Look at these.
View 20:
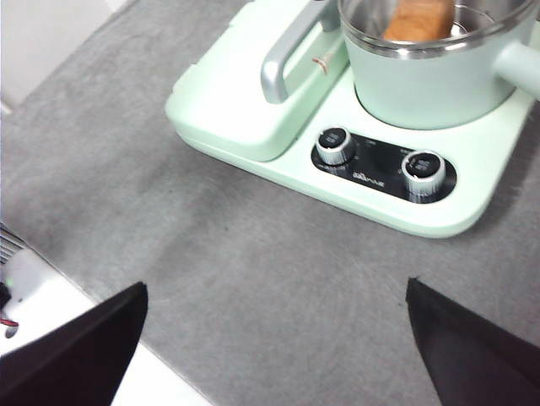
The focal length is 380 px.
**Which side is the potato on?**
Right.

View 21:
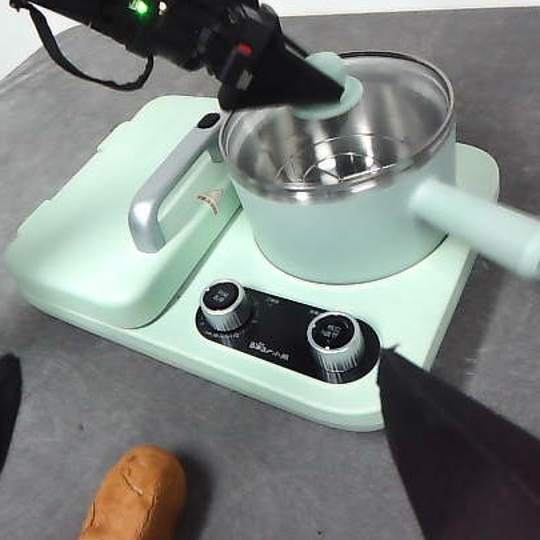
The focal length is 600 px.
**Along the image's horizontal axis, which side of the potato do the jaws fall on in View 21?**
Right.

